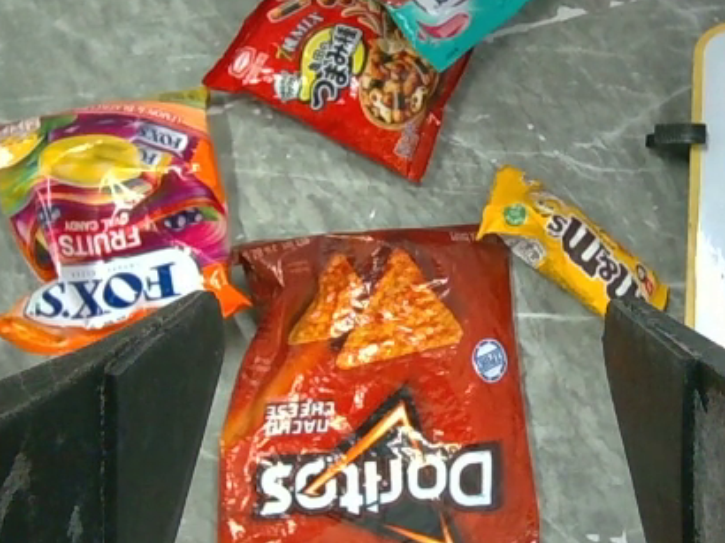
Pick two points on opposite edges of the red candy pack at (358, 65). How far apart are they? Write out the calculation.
True size ≈ 13.1 cm
Edge pixels: (251, 16), (444, 104)
Size in the image = √((444 - 251)² + (104 - 16)²) = 212 px
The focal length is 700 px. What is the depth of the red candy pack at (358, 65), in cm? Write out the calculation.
Depth = focal length · true size / size in the image = 700 · 13.1 / 212 = 43.3 cm
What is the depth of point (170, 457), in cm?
11.8
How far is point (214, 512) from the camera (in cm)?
37.6
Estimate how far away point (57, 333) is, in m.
0.353
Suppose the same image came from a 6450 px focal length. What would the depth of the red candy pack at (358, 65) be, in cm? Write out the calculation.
Depth = focal length · true size / size in the image = 6450 · 13.1 / 212 = 398.6 cm
